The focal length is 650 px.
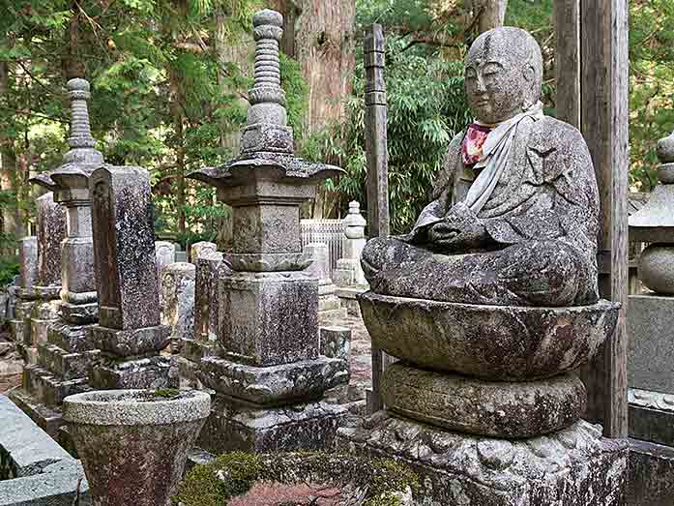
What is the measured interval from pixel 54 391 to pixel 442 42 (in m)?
15.9

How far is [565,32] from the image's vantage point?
131 inches

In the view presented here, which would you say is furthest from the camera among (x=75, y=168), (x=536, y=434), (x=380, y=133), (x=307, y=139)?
(x=307, y=139)

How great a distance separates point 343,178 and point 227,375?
1266 cm

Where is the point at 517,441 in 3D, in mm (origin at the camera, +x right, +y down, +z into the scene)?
(730, 761, 2631)

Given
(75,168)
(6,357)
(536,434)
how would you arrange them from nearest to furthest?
(536,434) → (75,168) → (6,357)

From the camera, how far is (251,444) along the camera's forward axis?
3.89 m

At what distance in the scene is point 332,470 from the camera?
81.7 inches

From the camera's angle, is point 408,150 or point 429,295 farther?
point 408,150

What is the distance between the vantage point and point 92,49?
10.5 m

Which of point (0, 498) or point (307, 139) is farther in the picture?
point (307, 139)

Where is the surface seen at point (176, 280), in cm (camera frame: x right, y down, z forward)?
(-169, 29, 688)

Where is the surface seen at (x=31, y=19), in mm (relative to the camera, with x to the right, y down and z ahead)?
(-4207, -3209, 8977)

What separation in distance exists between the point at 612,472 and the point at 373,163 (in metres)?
2.04

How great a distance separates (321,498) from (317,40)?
1446 centimetres

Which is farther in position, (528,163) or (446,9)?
(446,9)

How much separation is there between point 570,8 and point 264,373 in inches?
103

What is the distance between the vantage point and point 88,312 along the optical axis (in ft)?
20.6

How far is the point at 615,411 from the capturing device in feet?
10.5

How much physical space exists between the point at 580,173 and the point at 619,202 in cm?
46

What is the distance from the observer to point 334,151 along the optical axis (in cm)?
1597

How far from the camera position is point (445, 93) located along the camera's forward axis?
1652 cm

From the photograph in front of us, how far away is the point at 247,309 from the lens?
4.09 metres
